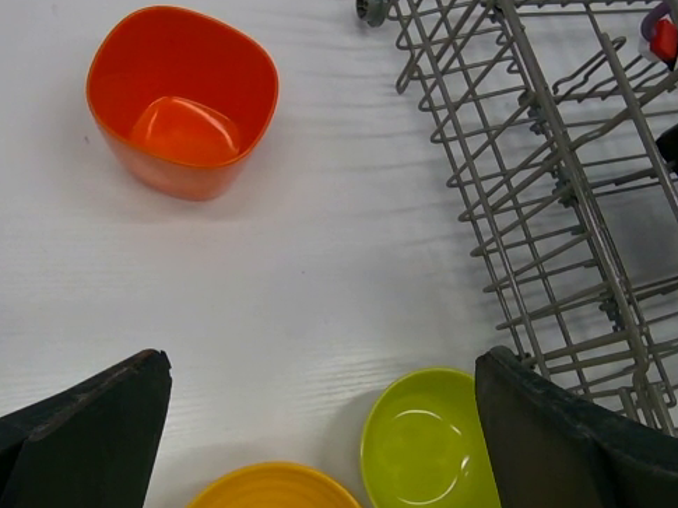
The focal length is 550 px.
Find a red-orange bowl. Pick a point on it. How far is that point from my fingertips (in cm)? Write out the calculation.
Where the fingertips would meet: at (323, 360), depth: about 14.9 cm
Red-orange bowl: at (181, 86), depth: about 39.6 cm
Ahead = object depth - fingertip depth = 39.6 - 14.9 = 24.7 cm
Right of the fingertips: about -11.3 cm
Down from the fingertips: about -17.2 cm
Distance = sqrt(ahead^2 + right^2 + down^2) = sqrt(24.7^2 + (-11.3)^2 + (-17.2)^2) = 32.1 cm
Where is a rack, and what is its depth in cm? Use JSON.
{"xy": [547, 107], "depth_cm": 29.9}
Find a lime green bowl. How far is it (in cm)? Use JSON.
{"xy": [427, 470], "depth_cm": 38.3}
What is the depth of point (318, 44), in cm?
45.8
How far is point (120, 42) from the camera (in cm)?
33.3
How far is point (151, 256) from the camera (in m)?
0.375
